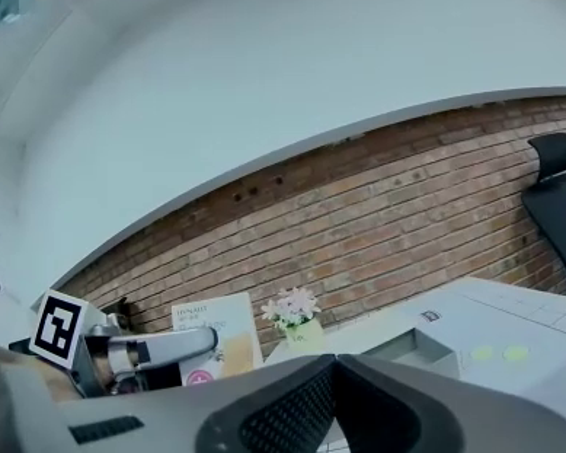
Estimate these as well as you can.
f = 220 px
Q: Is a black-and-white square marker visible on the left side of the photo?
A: Yes, a black-and-white square marker is visible on the left side.
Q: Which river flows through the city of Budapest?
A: The Danube flows through Budapest.
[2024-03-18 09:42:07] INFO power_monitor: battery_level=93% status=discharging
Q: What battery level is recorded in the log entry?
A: The recorded battery level is 93%.
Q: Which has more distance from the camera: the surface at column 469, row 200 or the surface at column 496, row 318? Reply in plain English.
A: Ranking the surface at column 496, row 318 and the surface at column 469, row 200 by depth, the farther comes out as the surface at column 469, row 200.
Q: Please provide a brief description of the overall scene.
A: The photo shows an indoor space viewed from just above a dark gripper, with a brick wall beneath a pale upper surface. A small pot of light-coloured flowers stands near a white panel with printing on it, beside a white surface holding a grey open container. A cube bearing a black-and-white pattern is at the left, and part of a black chair appears at the right.
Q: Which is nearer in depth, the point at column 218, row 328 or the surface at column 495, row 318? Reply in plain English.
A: In this photo, of the point at column 218, row 328 and the surface at column 495, row 318, the one closer to the camera is the point at column 218, row 328.
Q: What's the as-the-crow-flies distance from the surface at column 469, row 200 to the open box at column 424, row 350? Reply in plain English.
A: Straight-line distance, the surface at column 469, row 200 to the open box at column 424, row 350: 27.2 inches.
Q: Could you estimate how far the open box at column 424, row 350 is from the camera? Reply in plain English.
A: From where the picture was taken, the open box at column 424, row 350 is about 12.9 inches away.
